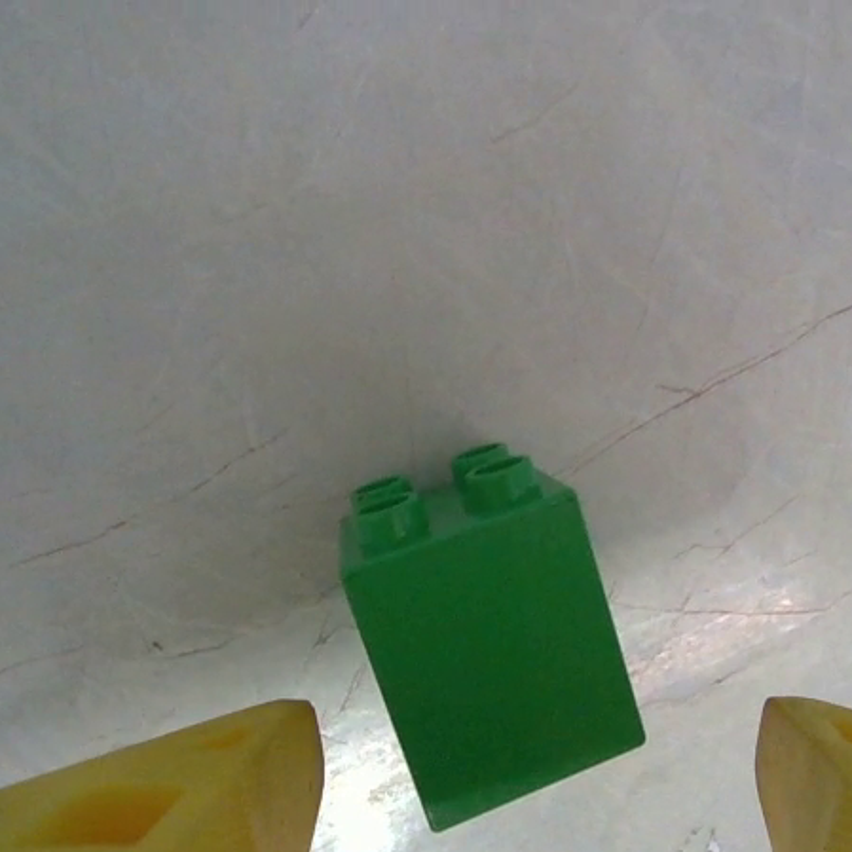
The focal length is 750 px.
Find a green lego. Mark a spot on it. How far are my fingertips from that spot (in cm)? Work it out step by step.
Where the fingertips would meet: at (538, 739), depth: about 9.3 cm
Green lego: at (473, 583), depth: about 9.1 cm
Ahead = object depth - fingertip depth = 9.1 - 9.3 = -0.2 cm
Right of the fingertips: about -0.8 cm
Down from the fingertips: about -2.0 cm
Straight-line distance = sqrt(ahead^2 + right^2 + down^2) = sqrt((-0.2)^2 + (-0.8)^2 + (-2.0)^2) = 2.2 cm
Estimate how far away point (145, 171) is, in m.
0.107
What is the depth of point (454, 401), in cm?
12.2
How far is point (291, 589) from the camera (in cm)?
12.0
